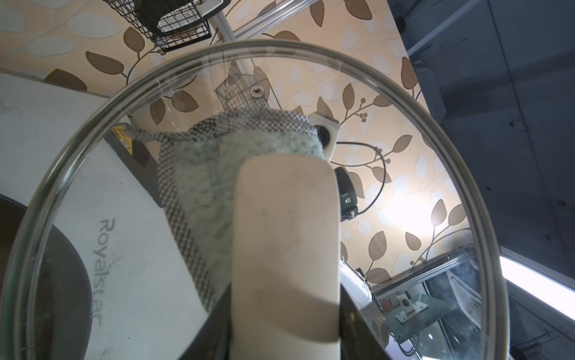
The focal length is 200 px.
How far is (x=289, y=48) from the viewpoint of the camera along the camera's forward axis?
0.168 metres

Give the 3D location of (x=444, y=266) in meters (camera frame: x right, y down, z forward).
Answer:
(0.584, 0.303, 0.737)

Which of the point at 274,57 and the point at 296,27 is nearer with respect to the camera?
the point at 274,57

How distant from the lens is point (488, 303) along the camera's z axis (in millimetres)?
132

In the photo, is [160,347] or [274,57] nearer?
[274,57]

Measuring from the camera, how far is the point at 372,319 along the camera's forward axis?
0.410m

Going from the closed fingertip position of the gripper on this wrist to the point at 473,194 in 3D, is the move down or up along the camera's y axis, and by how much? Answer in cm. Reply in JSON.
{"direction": "up", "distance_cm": 4.0}

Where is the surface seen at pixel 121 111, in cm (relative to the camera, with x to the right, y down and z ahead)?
(-12.7, -4.8, 15.3)

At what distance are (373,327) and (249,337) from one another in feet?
1.485

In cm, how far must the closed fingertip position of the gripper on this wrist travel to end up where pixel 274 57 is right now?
17.0

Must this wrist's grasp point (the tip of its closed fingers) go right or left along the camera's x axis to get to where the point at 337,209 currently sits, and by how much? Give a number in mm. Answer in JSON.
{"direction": "right", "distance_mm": 20}

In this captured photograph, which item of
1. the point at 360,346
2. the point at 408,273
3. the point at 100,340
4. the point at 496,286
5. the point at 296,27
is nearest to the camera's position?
the point at 360,346

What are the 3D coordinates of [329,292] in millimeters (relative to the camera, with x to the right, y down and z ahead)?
(16, 39, 73)

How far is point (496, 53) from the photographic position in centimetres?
197.3

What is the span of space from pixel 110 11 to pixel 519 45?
9.764 feet

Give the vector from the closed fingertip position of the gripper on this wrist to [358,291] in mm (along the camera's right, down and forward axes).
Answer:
(145, 160, 306)

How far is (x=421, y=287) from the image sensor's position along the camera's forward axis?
29.94 inches

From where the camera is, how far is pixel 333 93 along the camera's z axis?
68.7cm

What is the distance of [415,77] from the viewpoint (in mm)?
676

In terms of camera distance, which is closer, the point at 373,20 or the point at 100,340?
the point at 100,340

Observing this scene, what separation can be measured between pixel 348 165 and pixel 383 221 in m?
0.238

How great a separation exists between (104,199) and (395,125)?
0.857m

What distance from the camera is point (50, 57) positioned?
425 mm

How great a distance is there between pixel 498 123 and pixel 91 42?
3.308 metres

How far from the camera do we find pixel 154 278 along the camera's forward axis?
488 mm

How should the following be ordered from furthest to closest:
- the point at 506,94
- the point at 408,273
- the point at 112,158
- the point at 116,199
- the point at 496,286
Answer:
the point at 506,94 > the point at 408,273 > the point at 112,158 > the point at 116,199 > the point at 496,286
